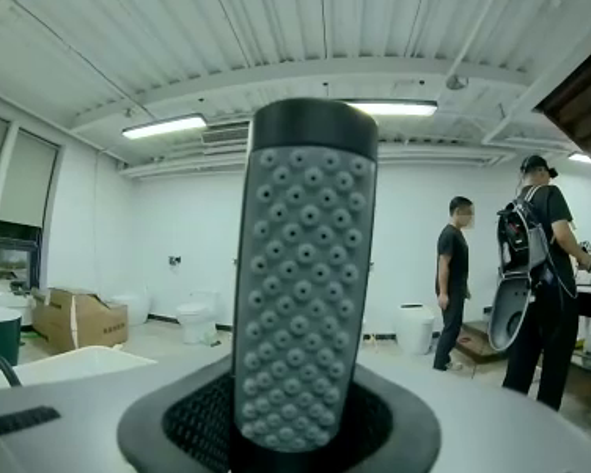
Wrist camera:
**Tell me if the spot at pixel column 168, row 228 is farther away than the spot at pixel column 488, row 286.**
Yes.

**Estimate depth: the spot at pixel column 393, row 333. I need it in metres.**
About 3.04 m.

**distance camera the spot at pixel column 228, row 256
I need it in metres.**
About 3.49 m.

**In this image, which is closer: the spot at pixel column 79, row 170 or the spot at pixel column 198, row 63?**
The spot at pixel column 198, row 63.

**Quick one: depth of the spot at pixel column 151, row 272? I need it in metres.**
About 3.62 m.

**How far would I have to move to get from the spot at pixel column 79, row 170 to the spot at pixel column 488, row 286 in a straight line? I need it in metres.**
About 6.23 m.

